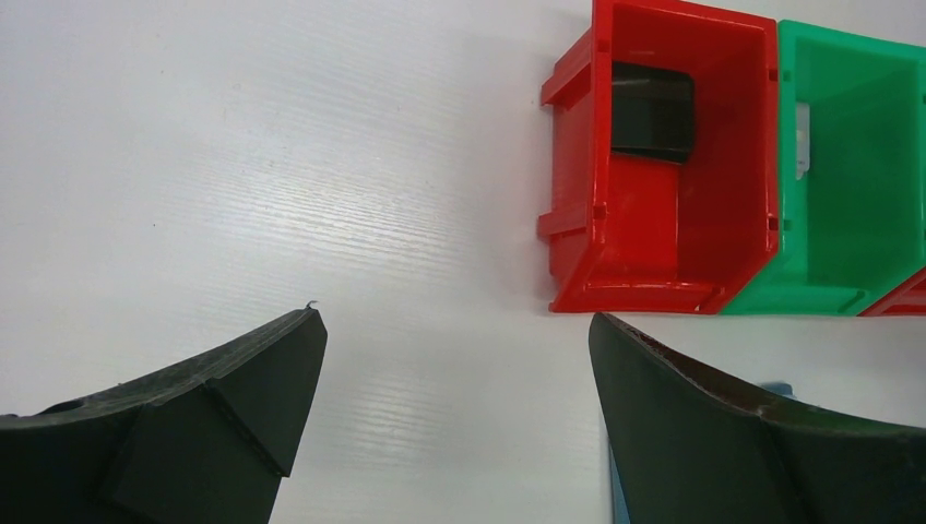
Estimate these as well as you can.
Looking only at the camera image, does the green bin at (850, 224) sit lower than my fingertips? No.
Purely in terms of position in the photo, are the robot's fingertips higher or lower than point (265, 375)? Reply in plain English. In the photo, the robot's fingertips appear higher than point (265, 375).
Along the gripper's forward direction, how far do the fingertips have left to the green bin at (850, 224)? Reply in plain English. Looks like 0.163 metres.
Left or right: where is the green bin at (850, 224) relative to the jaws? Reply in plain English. Easy: right.
